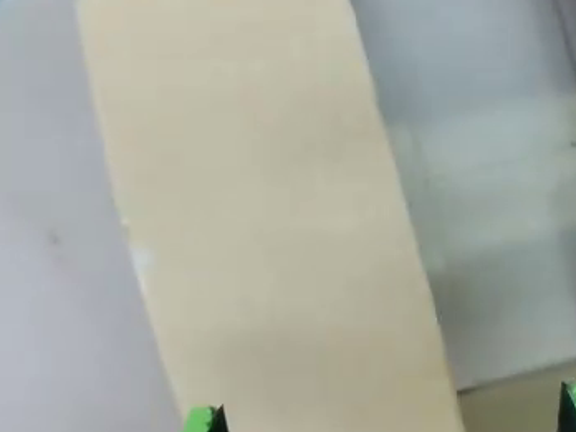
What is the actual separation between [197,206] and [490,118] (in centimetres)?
17.7

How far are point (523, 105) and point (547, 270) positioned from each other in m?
0.095

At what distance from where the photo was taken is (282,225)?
0.218 meters

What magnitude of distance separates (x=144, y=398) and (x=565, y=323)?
0.869 feet

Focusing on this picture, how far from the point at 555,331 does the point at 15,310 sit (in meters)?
0.350

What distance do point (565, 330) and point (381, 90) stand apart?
174 millimetres

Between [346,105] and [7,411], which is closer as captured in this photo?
[346,105]

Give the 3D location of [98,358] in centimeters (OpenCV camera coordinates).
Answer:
(-12.6, 9.3, 37.6)

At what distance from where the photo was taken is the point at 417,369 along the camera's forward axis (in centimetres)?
20.0

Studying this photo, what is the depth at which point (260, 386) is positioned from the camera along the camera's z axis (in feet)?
0.764

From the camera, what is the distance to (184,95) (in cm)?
23.2

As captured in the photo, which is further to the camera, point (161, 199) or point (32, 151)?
point (32, 151)

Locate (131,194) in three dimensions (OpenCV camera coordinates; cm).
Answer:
(-6.7, -0.9, 25.2)

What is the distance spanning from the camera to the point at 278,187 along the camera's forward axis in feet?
0.713

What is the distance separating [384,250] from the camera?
0.201 metres

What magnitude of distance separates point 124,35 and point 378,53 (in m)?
0.147

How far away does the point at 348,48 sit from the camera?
197 mm

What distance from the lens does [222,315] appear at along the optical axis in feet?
0.779

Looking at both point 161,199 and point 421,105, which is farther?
point 421,105

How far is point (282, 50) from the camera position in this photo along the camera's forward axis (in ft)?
0.686

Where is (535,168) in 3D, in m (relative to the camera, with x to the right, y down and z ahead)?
(0.138, -0.027, 0.315)
